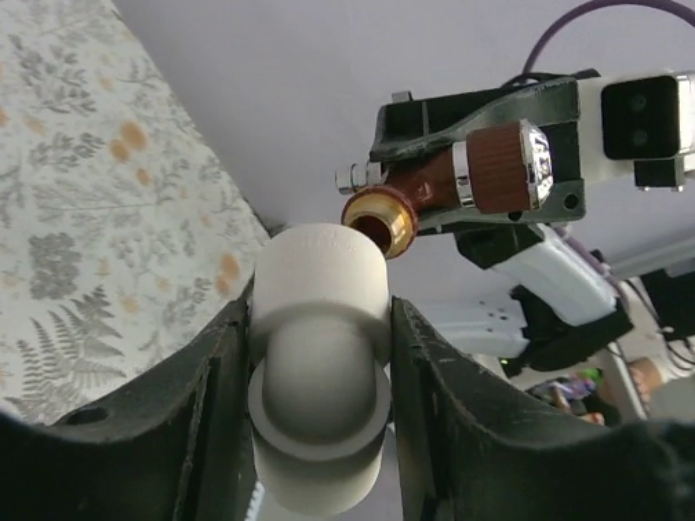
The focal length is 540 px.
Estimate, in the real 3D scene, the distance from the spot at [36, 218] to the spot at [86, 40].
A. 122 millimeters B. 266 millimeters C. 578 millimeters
B. 266 millimeters
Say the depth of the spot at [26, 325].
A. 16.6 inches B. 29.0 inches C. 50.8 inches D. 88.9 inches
A. 16.6 inches
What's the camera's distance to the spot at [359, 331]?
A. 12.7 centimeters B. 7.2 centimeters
A. 12.7 centimeters
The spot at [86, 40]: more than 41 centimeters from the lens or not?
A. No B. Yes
B. Yes
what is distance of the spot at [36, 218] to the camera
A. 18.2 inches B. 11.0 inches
A. 18.2 inches
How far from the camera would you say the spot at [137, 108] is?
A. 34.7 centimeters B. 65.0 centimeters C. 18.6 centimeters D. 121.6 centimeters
B. 65.0 centimeters
